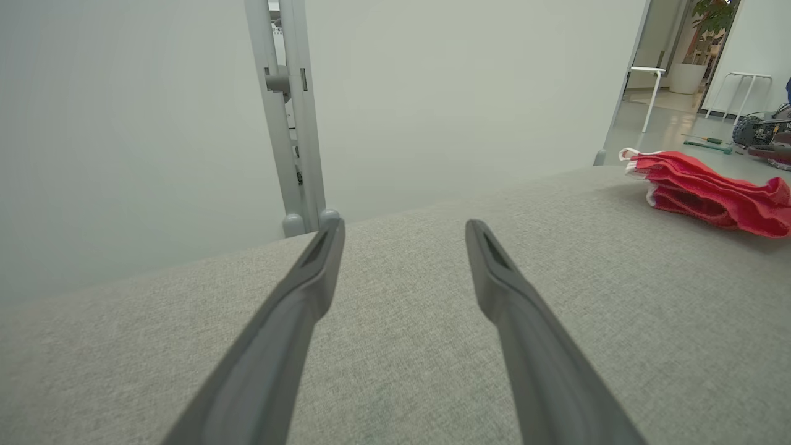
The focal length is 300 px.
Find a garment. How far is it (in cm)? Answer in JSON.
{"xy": [705, 191], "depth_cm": 28.9}
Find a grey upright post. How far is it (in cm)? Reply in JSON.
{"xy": [306, 123], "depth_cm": 52.7}
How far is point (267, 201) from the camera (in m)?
0.562
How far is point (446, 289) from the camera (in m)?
0.216
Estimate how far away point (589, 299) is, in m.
0.208
